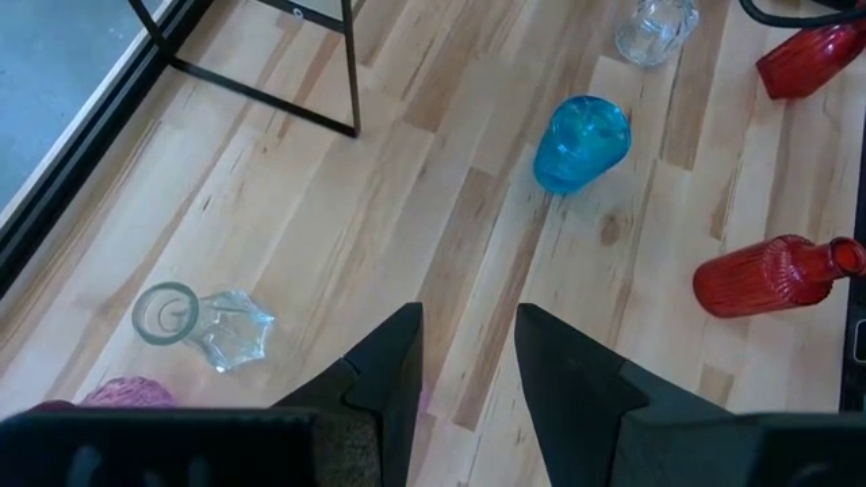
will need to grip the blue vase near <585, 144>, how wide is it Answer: roughly 2.6 inches
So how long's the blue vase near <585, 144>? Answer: around 3.7 inches
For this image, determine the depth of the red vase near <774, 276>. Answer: Its depth is about 13.4 inches.
